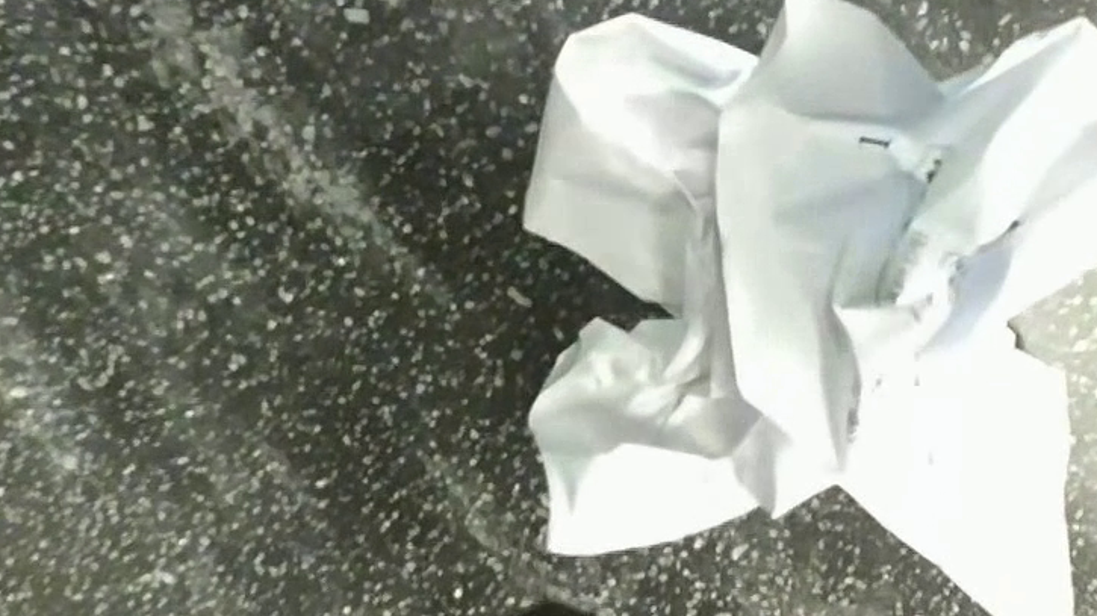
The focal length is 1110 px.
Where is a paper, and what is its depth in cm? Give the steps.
Pixel: (845, 202)
Opposite edges: (786, 510), (877, 20)
Span in the image = sqrt((877 - 786)**2 + (510 - 20)**2) = 498 px
Actual span ~ 9.2 cm
Distance = focal length * actual span / span in the image = 1110 * 9.2 / 498 = 20.5 cm
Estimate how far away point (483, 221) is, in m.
0.264
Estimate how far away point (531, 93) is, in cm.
25.3
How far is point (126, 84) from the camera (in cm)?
25.7
